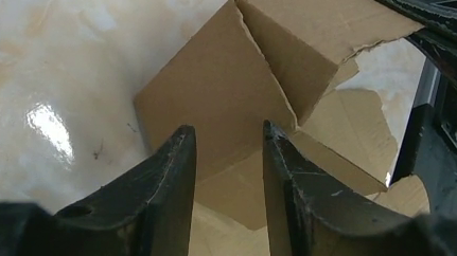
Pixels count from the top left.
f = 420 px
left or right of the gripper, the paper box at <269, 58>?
right

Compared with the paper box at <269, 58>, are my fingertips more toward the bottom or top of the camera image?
bottom

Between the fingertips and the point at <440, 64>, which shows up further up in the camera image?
the point at <440, 64>

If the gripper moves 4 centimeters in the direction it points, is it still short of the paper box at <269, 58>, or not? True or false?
false

